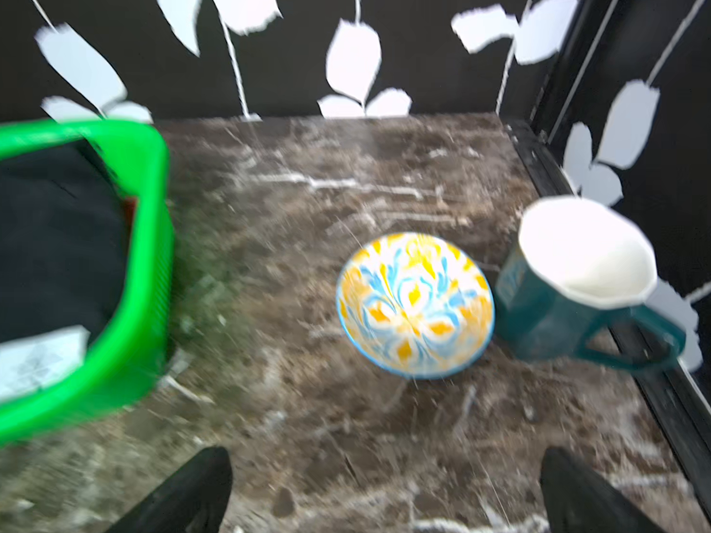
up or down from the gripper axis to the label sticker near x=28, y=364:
Down
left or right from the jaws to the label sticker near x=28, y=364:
Left
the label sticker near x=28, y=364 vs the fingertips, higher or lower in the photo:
Higher
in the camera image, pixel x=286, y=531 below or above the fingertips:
Below
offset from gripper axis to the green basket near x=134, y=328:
5.8 in to the left; 0.9 in down
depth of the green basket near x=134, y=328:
7.5 in
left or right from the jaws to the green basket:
Left
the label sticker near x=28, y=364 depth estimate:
7.7 in
